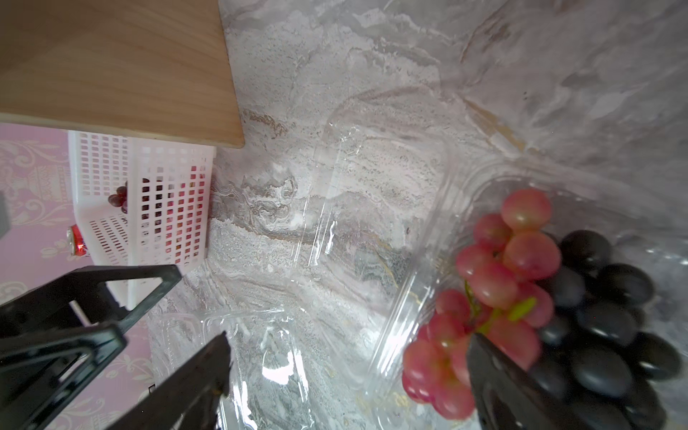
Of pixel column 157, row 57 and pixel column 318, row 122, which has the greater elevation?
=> pixel column 157, row 57
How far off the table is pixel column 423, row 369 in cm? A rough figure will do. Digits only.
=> 7
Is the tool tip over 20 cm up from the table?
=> No
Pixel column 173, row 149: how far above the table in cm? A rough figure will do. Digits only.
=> 6
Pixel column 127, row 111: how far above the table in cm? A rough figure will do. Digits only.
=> 11
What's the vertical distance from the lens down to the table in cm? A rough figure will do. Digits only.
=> 18
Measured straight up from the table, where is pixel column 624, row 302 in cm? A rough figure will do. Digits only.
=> 3
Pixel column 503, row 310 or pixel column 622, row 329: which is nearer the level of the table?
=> pixel column 622, row 329
